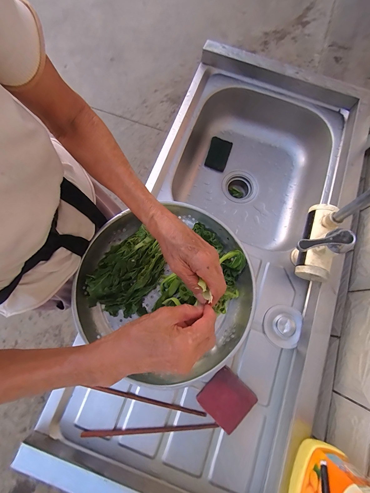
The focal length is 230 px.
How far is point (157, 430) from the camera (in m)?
0.413
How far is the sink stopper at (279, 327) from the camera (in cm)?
46.9
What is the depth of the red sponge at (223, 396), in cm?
43.5
